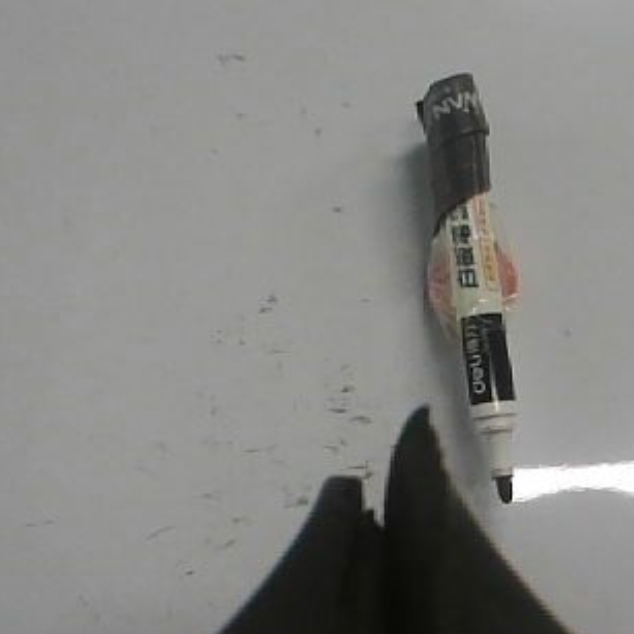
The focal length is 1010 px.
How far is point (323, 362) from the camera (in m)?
0.341
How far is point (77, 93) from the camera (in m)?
0.366
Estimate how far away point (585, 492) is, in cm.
32.9
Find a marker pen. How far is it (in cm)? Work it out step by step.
Position in the image: (469, 267)
Endpoints: (438, 82), (508, 499)
Span in pixels = sqrt((508 - 438)^2 + (499 - 82)^2) = 423 px
Actual span ≈ 13.7 cm
Distance = focal length * actual span / span in pixels = 1010 * 13.7 / 423 = 32.7 cm
